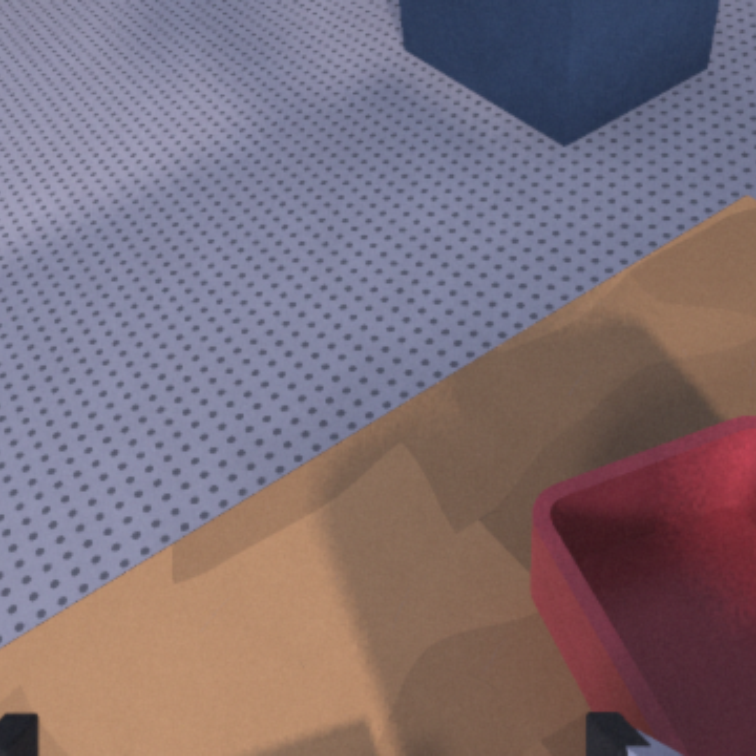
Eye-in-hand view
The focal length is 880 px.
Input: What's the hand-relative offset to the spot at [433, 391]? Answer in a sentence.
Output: The fingertips need to go 5.5cm to the right, 6.0cm up and 26.2cm forward.
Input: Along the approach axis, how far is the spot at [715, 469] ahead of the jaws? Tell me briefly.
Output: About 17.5cm.
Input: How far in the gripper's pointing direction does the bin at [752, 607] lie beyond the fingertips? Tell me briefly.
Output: Something like 17.2cm.
